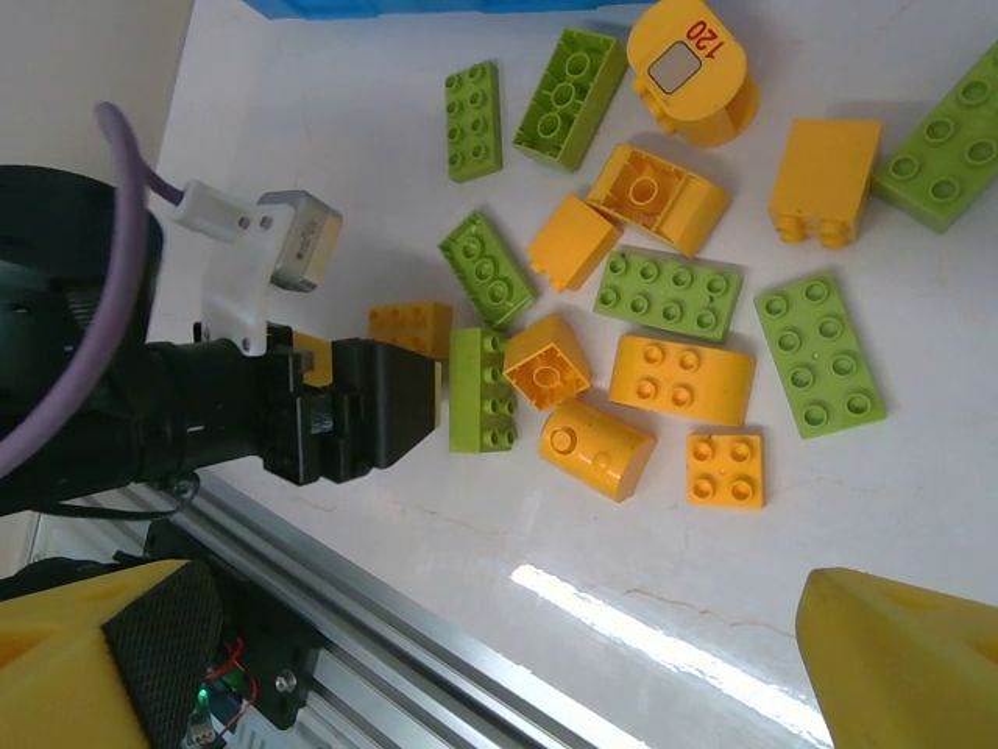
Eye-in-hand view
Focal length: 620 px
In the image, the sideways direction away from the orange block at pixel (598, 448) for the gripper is left.
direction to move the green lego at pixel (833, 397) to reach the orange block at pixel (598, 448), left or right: left
